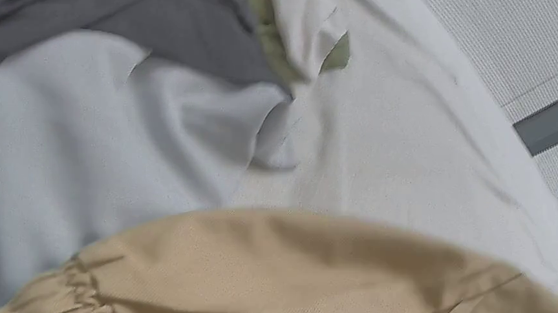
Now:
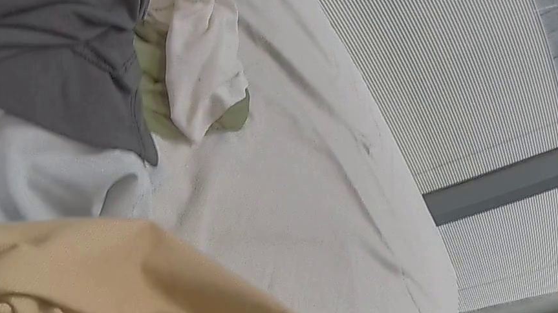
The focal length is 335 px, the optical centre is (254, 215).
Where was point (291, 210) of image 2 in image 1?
[409, 141]
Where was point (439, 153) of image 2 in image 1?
[517, 81]
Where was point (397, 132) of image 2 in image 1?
[472, 64]
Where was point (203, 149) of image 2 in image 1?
[321, 87]
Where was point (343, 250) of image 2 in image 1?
[461, 179]
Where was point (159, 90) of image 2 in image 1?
[271, 32]
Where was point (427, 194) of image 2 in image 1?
[517, 124]
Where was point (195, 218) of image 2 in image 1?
[333, 152]
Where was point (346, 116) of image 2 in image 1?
[428, 49]
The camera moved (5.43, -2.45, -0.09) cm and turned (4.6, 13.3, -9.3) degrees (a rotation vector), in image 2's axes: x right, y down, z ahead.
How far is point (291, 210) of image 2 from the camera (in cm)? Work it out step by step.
Match in image 1: (409, 141)
Lens distortion: too large to triangulate
Depth by eye ≈ 38.4 cm
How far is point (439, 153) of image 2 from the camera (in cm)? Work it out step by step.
Match in image 1: (517, 81)
Lens distortion: too large to triangulate
Depth by eye ≈ 128.4 cm
